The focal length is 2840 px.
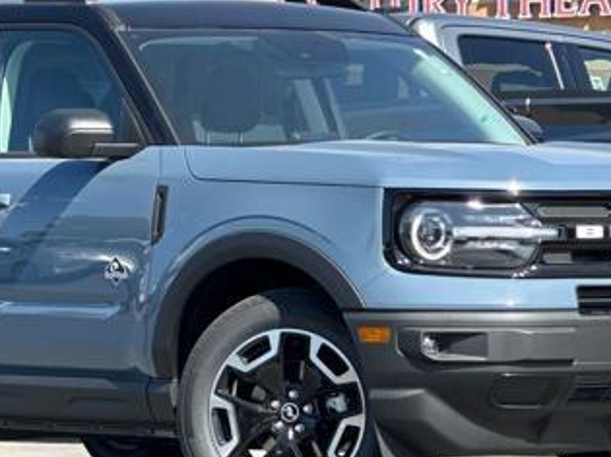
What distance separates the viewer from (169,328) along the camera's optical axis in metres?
10.1

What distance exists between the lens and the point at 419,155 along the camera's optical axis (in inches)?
387

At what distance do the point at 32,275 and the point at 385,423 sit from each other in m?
1.68

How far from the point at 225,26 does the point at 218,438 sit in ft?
5.81

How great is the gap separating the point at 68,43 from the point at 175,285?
1.27 metres

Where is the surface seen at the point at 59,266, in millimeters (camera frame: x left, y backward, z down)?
(902, -10381, 138)

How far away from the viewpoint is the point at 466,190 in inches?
375

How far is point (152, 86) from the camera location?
34.3ft

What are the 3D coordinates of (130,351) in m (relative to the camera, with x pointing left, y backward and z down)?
(0.63, -10.18, 0.44)

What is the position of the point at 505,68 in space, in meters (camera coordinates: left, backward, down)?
(-1.12, -15.99, -0.90)

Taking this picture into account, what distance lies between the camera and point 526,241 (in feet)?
31.3

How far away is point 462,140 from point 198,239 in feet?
3.94

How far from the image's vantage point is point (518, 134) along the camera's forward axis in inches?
434

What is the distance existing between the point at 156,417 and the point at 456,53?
570 centimetres

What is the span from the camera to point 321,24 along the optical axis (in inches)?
436

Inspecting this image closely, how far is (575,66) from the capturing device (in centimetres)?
1641

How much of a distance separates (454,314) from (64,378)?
168cm

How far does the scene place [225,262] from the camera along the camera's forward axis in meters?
9.93
